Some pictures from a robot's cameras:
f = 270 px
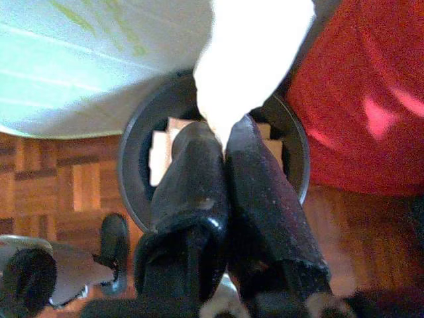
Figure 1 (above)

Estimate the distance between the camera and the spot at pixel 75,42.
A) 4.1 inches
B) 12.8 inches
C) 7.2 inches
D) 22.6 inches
B)
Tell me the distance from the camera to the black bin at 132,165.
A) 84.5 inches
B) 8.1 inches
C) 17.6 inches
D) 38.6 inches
C)
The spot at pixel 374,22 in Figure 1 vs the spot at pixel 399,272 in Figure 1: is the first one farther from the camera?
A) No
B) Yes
A)
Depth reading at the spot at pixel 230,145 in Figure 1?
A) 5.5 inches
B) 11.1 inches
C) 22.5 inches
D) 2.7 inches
D)
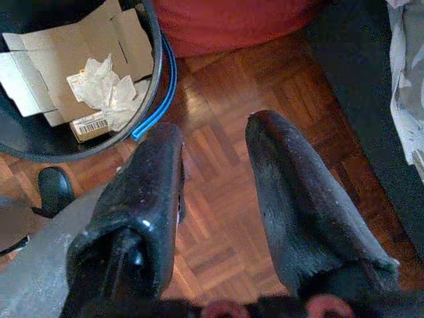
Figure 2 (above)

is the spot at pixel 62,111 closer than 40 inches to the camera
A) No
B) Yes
B)
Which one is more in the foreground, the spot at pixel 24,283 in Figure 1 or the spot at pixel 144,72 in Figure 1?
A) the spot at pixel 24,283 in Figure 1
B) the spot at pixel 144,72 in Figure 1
A)
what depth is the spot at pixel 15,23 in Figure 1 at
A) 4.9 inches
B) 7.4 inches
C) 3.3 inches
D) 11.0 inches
D)
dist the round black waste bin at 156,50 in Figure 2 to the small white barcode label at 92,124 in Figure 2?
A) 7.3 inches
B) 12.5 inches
A)
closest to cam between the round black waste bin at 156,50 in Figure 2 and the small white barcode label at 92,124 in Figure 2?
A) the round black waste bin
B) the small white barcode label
A)
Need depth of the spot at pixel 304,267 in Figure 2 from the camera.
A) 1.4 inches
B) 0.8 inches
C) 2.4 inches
C)
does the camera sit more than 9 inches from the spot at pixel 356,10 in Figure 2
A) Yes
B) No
A)
